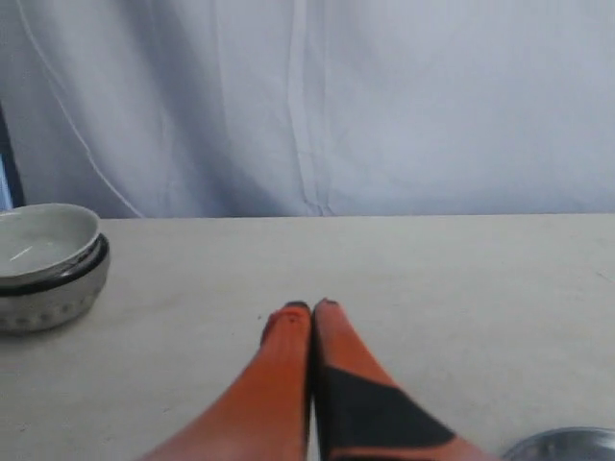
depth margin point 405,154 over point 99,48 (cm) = 10.9
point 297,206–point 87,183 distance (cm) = 31.6
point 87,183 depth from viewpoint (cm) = 70.9
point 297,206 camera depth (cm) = 75.7
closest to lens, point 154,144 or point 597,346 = point 597,346
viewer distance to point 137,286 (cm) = 52.5
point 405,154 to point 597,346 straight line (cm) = 36.8
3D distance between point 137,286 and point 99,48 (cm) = 32.8
